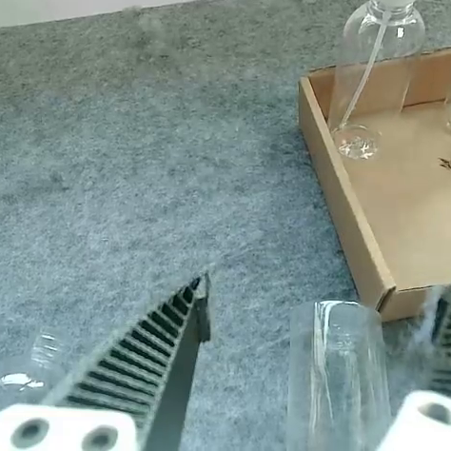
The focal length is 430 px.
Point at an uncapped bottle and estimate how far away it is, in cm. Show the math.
Position in the image: (340, 375)
Opposite edges: (288, 375), (386, 375)
Apparent size = 386 - 288 = 98 px
Physical size ≈ 4.6 cm
Distance from the camera = focal length · physical size / apparent size = 430 · 4.6 / 98 = 20.2 cm
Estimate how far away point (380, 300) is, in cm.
19.5
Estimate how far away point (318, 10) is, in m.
0.374
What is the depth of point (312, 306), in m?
0.227
